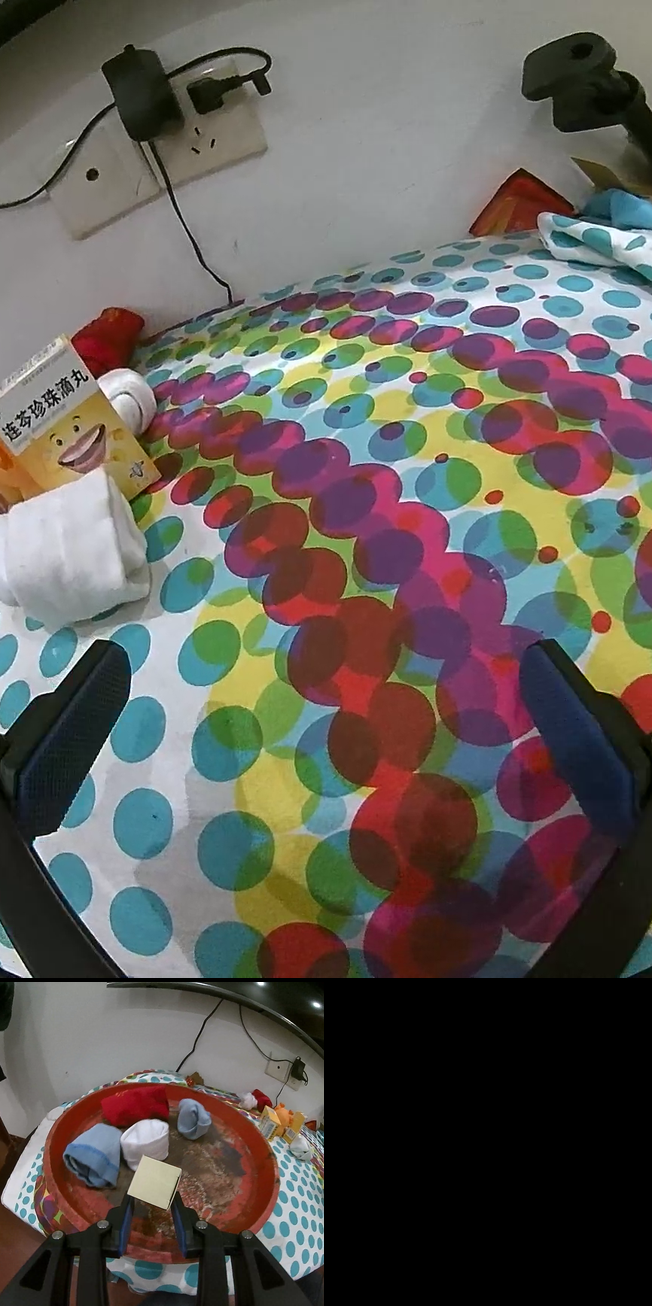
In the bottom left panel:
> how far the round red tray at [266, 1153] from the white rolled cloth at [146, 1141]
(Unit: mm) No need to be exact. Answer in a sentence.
Taking depth into account, the round red tray at [266, 1153] and the white rolled cloth at [146, 1141] are 182 mm apart.
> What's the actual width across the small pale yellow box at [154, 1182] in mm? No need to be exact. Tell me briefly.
The small pale yellow box at [154, 1182] measures 30 mm across.
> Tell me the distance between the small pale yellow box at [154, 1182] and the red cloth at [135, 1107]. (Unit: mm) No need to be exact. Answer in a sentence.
In the real scene, the small pale yellow box at [154, 1182] and the red cloth at [135, 1107] are separated by 153 mm, point to point.
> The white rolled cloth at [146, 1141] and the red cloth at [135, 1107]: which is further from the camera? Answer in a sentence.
Of the white rolled cloth at [146, 1141] and the red cloth at [135, 1107], the camera is farther from the red cloth.
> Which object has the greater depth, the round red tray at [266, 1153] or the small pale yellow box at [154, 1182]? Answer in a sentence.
Ranking the round red tray at [266, 1153] and the small pale yellow box at [154, 1182] by depth, the farther comes out as the round red tray.
